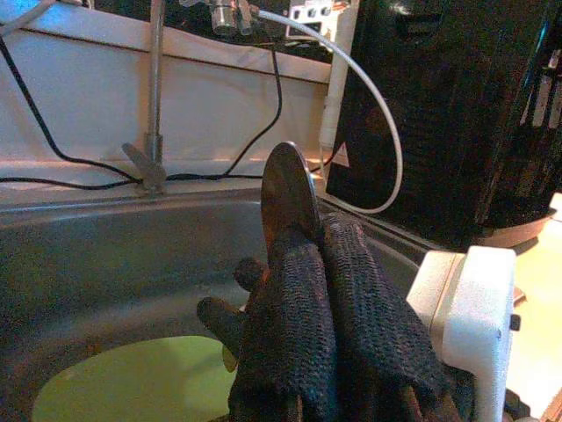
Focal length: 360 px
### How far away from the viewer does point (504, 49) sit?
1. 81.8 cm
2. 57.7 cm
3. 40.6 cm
3

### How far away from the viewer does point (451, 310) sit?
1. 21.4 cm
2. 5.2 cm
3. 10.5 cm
3

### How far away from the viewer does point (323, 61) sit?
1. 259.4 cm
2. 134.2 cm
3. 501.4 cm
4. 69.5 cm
4

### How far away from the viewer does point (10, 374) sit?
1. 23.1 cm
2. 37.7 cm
2

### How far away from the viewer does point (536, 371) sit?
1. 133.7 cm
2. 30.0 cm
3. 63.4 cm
2

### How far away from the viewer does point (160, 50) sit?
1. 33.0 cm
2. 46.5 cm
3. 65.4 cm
2

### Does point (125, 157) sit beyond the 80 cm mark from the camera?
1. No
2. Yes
1

